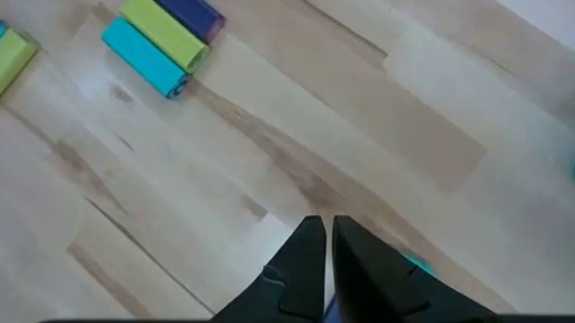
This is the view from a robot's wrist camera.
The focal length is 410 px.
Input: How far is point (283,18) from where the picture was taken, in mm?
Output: 312 mm
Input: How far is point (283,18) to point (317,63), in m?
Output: 0.045 m
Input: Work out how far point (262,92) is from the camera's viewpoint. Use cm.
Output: 31.1 cm
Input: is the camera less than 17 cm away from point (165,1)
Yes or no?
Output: no
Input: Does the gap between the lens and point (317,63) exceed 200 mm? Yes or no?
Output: yes
